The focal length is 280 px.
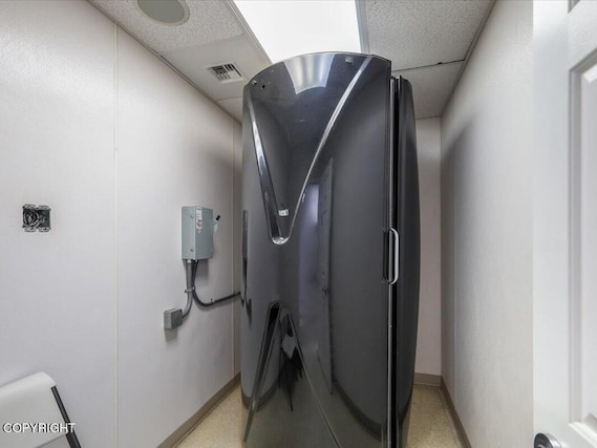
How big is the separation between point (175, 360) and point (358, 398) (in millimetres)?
1184

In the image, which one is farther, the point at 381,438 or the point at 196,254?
the point at 196,254

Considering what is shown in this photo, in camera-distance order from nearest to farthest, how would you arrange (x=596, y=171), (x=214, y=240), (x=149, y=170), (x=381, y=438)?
1. (x=596, y=171)
2. (x=381, y=438)
3. (x=149, y=170)
4. (x=214, y=240)

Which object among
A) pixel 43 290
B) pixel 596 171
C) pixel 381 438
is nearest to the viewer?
pixel 596 171

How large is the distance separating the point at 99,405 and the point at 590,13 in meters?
2.06

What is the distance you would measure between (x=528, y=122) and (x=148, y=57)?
1.93m

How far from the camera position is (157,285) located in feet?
5.50

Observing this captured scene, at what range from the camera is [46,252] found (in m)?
1.11

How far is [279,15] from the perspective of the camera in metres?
1.50

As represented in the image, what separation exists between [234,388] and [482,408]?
1843mm

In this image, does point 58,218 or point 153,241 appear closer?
point 58,218

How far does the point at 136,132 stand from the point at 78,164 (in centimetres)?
40

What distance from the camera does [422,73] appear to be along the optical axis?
6.31 feet

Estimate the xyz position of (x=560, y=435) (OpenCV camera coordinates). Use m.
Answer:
(0.53, 0.43, 0.57)

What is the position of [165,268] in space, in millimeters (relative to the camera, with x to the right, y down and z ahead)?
(-839, 276, 1738)

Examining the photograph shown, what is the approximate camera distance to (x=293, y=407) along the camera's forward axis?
1.38 m

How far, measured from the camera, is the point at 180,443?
5.82 ft

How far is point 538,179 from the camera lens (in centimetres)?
61

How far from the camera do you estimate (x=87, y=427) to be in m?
1.24

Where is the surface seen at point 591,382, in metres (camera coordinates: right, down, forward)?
(0.53, 0.29, 0.51)

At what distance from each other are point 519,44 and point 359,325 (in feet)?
4.24

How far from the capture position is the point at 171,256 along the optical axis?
180cm

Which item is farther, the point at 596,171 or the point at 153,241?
the point at 153,241
